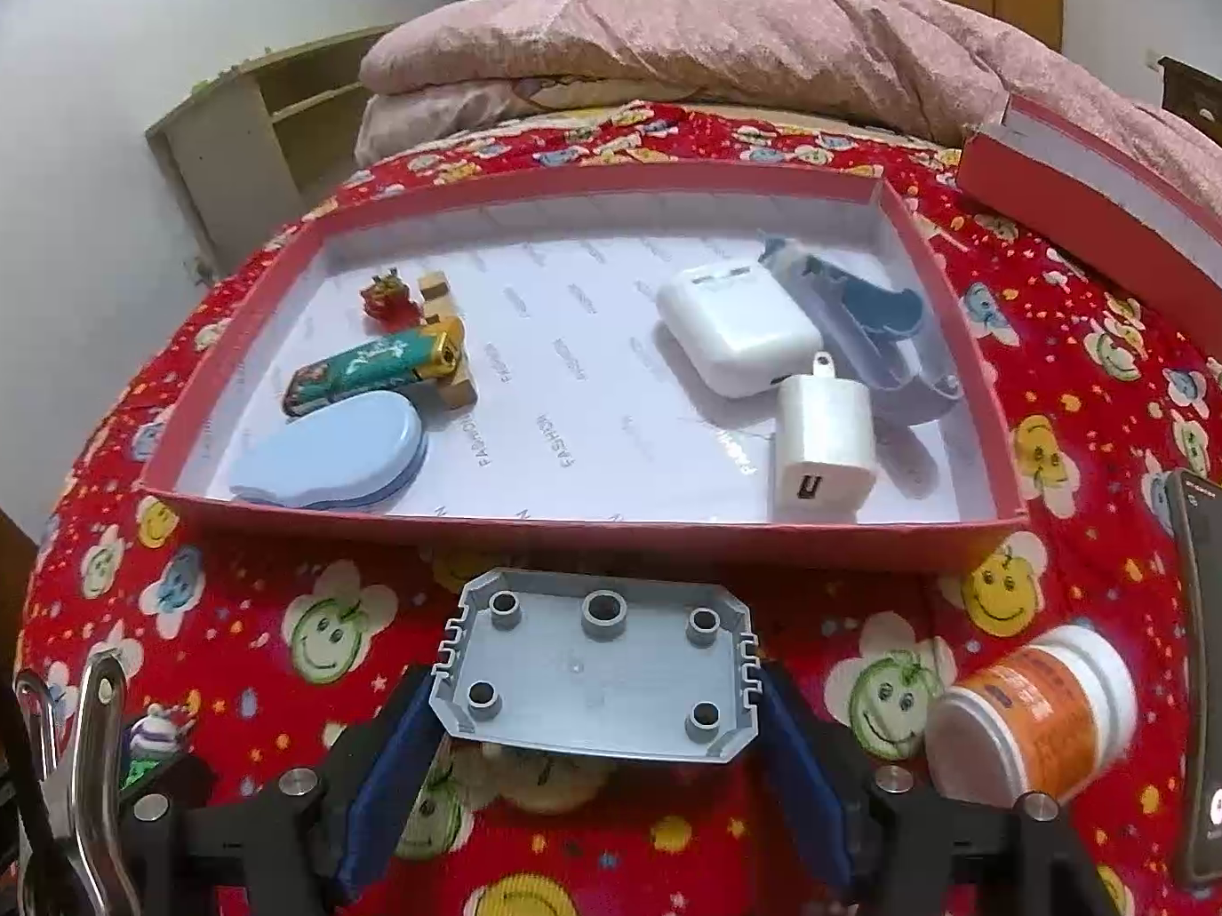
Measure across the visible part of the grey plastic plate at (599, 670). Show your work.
Physical span ≈ 6.9 cm
Edges: (437, 654), (756, 679)
Span in pixels = √((756 - 437)² + (679 - 654)²) = 320 px
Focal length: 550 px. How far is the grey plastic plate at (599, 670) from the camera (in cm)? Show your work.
Depth = focal length · physical span / span in pixels = 550 · 6.9 / 320 = 11.9 cm
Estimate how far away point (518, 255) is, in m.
0.223
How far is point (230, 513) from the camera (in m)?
0.144
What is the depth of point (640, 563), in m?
0.141
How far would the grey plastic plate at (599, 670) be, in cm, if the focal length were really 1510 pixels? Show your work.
Depth = focal length · physical span / span in pixels = 1510 · 6.9 / 320 = 32.6 cm
